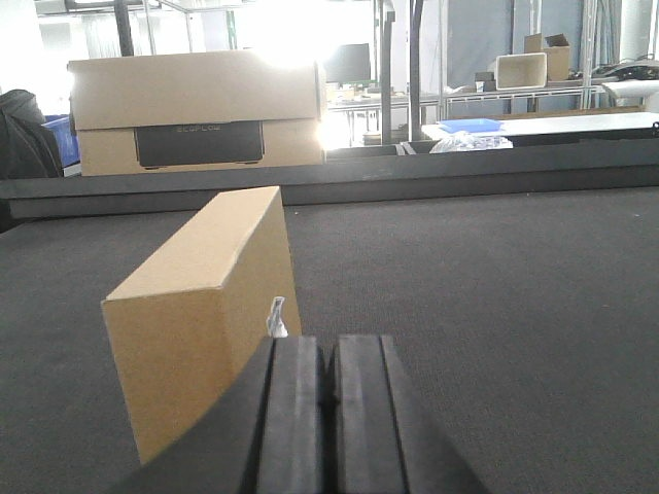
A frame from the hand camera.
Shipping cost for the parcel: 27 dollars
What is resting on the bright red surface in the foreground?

The surface in the foreground is dark grey or black rather than red, and a cardboard box rests on it.

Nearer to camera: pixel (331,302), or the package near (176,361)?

package near (176,361)

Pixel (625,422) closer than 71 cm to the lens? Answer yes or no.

yes

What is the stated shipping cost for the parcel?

27 dollars

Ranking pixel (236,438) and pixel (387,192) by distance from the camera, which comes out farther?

pixel (387,192)

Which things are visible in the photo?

Cardboard boxes, a dark flat surface, gripper fingers, a monitor and shelving

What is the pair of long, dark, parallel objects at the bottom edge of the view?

The gripper's fingers

